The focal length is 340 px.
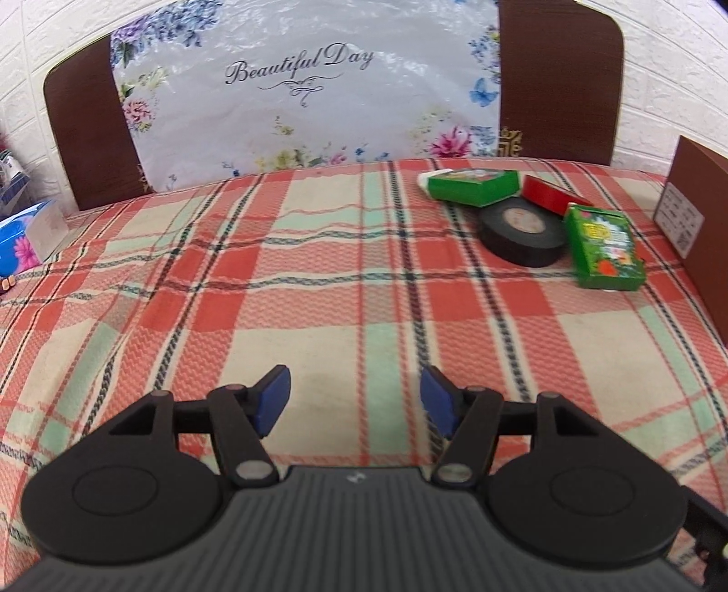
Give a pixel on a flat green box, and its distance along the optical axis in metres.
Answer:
(473, 185), 0.229 metres

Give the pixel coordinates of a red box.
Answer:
[553, 196]

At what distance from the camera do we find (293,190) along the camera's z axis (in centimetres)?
30.8

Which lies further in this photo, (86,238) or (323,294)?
(86,238)

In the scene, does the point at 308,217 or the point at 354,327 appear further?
the point at 308,217

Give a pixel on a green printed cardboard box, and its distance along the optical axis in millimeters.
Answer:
[605,248], 185 millimeters

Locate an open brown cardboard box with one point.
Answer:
[703,219]

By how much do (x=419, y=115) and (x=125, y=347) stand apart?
0.356m

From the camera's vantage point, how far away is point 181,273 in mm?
225

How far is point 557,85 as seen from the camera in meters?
0.298

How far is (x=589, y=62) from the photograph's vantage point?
0.269 metres

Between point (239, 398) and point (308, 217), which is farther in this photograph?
point (308, 217)

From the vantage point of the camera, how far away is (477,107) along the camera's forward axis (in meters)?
0.327

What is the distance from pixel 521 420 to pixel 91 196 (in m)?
0.563

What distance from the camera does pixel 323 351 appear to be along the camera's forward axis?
173mm

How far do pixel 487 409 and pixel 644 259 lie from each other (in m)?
0.253

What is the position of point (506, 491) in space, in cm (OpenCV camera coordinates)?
(2.9, 3.7, 5.1)

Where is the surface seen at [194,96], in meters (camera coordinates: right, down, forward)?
(-0.179, -0.223, 0.307)

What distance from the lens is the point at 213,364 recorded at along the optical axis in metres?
0.172

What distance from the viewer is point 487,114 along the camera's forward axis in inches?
13.11

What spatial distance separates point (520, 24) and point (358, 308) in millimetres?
364

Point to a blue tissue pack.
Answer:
(27, 232)
